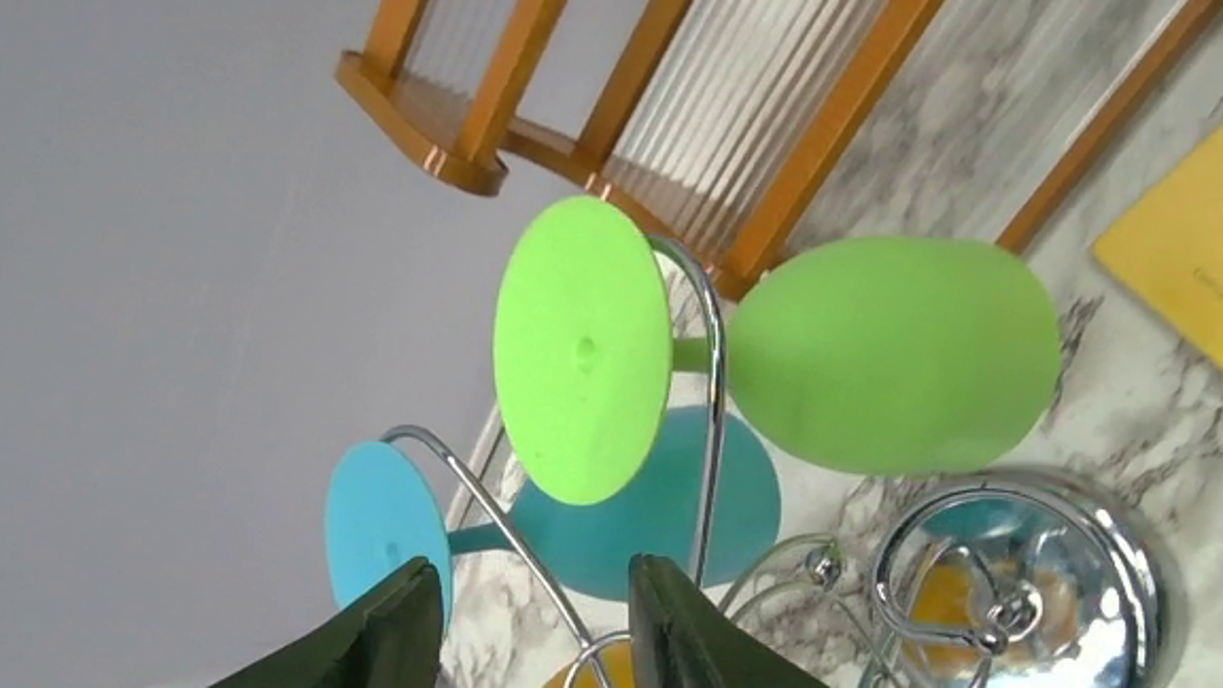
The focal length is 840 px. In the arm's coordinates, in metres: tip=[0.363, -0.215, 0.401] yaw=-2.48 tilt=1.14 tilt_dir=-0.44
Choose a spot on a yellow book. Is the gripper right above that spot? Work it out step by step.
Yellow book: pixel (1177, 245)
Spot straight below the gripper: (1076, 538)
Gap right in the picture: about 0.048 m
Gap up in the picture: about 0.136 m
Picture right, in the arm's axes = (cos(yaw), sin(yaw)) = (cos(-2.48), sin(-2.48)) = (-0.789, -0.614)
Picture up, in the arm's axes = (-sin(yaw), cos(yaw)) = (0.614, -0.789)
Move = gap right * picture right + gap up * picture up = 0.048 * (-0.789, -0.614) + 0.136 * (0.614, -0.789) = (0.046, -0.137) m
Goal = tip + move = (0.363, -0.215) + (0.046, -0.137) = (0.409, -0.352) m
Length of the move = sqrt(0.046^2 + (-0.137)^2) = 0.145 m
Lined up (within 0.02 m)? 0.145 >= 0.02, so no
